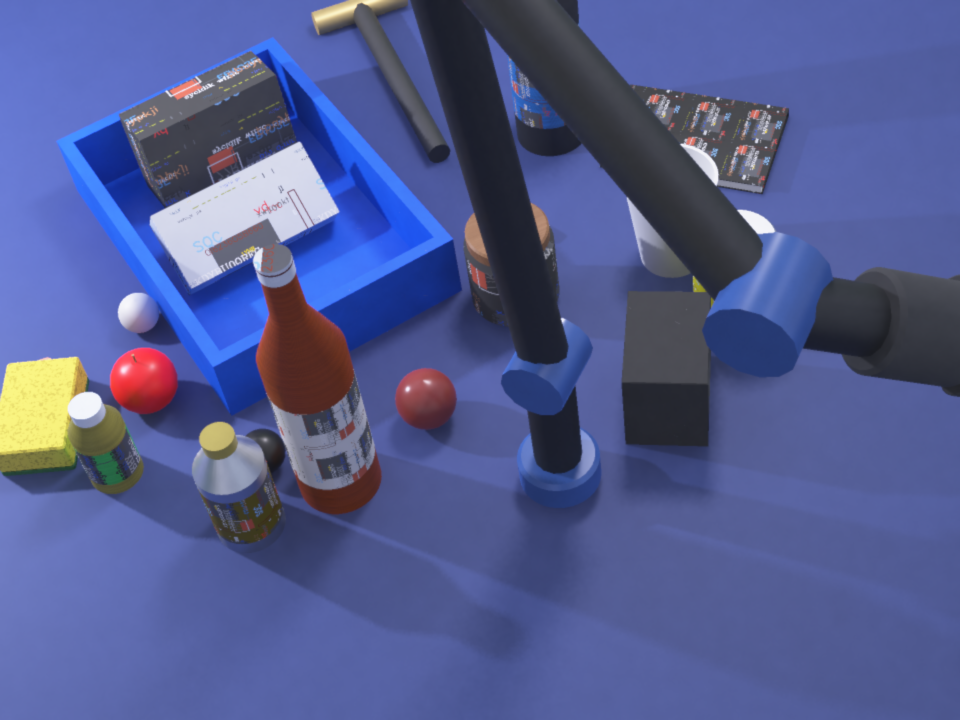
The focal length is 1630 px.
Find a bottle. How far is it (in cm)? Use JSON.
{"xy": [103, 444], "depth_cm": 145.4}
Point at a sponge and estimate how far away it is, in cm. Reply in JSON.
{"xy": [39, 415], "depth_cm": 153.0}
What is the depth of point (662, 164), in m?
0.93
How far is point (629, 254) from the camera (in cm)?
162.6
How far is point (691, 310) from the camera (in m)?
1.45
